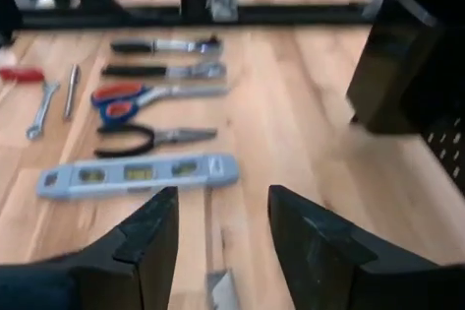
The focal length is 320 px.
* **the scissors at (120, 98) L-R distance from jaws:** left: 11.7 cm
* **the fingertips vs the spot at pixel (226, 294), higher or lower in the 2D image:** higher
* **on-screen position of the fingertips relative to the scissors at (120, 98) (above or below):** below
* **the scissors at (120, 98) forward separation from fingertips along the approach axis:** 35.8 cm
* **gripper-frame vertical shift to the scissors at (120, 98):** down: 4.5 cm
